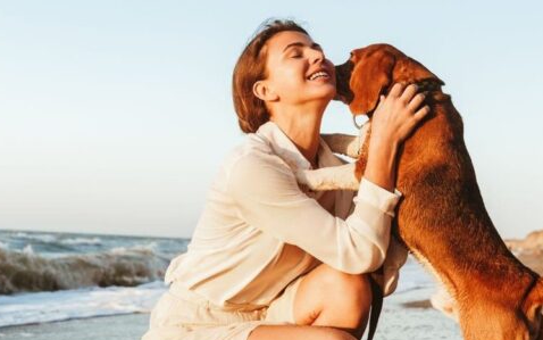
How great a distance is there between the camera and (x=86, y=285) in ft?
54.6

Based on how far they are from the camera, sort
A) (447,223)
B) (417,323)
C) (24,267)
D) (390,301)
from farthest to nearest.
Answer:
1. (24,267)
2. (390,301)
3. (417,323)
4. (447,223)

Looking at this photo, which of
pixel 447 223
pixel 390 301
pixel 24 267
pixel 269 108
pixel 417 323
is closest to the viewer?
pixel 447 223

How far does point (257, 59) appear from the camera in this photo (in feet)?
11.6

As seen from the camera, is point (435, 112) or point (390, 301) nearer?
point (435, 112)

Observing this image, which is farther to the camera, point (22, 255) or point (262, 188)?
point (22, 255)

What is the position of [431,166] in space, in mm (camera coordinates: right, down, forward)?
(586, -12, 3076)

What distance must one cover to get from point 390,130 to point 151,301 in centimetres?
922

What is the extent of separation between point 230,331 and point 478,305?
0.96m

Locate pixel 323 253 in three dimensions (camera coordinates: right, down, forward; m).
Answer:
(0.19, 0.30, 3.02)

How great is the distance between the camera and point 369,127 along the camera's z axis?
128 inches

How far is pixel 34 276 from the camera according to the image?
15420 millimetres

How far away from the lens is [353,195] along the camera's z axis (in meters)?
3.68

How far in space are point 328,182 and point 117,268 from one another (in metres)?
15.7

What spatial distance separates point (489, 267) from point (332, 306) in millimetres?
637

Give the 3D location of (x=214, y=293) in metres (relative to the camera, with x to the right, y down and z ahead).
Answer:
(-0.23, 0.49, 3.31)

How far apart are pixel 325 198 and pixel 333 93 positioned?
1.47 feet

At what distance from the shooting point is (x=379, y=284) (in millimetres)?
3316

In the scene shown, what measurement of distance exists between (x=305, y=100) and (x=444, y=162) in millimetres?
641

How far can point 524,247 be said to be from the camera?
43.4 metres

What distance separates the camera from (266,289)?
332 cm

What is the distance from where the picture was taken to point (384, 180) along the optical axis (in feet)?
9.97

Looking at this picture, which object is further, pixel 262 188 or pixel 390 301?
pixel 390 301
